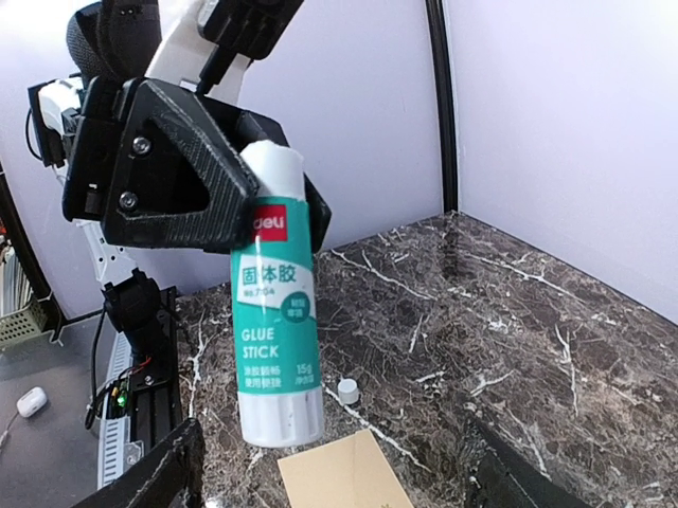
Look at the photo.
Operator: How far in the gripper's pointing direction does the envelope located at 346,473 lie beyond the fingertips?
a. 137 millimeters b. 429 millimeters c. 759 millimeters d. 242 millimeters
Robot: a
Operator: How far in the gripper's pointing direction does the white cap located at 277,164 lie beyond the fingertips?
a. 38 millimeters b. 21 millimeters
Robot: a
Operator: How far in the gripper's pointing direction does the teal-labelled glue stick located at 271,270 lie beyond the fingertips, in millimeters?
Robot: 20 millimeters
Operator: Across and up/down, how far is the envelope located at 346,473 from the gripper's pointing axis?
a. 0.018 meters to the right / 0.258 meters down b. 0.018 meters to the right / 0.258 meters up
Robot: a
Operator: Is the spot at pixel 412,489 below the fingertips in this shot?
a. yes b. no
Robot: a
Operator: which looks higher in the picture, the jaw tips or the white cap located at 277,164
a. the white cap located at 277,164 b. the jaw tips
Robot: a
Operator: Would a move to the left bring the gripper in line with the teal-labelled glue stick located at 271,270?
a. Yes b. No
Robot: a
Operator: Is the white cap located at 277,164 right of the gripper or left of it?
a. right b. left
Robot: b
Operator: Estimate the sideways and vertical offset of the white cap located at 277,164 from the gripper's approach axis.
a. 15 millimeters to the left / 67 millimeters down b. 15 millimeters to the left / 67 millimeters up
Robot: b
